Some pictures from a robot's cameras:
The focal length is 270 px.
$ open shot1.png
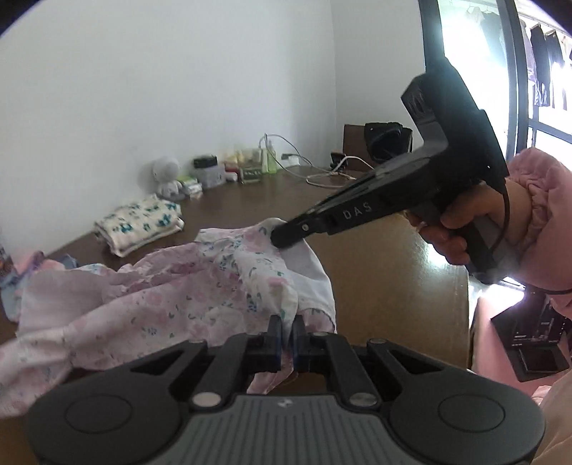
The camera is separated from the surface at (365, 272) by 363 millimeters.
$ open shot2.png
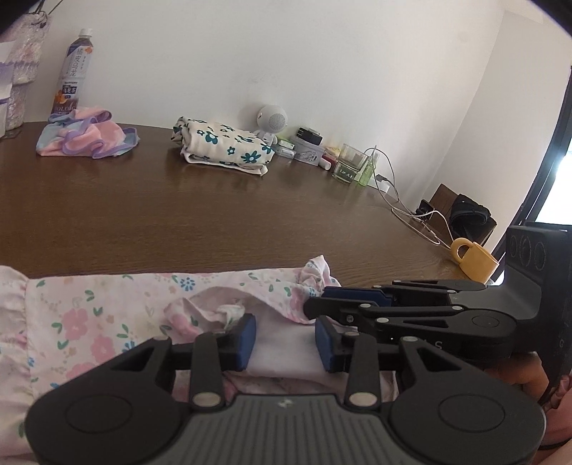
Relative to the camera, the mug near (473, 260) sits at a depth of 543 millimeters.
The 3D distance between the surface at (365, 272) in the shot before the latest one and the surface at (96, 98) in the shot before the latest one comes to 741 millimeters.
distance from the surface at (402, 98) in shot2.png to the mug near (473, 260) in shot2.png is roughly 767 millimeters
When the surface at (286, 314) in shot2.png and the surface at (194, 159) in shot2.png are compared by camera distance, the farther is the surface at (194, 159) in shot2.png.
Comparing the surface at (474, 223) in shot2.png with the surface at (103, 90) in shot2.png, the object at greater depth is the surface at (474, 223) in shot2.png.
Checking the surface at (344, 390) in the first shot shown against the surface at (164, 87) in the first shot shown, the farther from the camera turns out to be the surface at (164, 87) in the first shot shown.
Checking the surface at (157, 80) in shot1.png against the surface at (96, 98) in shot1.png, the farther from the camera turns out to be the surface at (157, 80) in shot1.png.
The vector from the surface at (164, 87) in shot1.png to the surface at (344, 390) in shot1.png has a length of 859 millimeters.
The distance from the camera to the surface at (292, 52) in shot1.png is 1006 millimeters.
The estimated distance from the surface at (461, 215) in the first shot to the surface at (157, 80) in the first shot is 818 millimeters.
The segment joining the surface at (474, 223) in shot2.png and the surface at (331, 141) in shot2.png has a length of 840 millimeters.
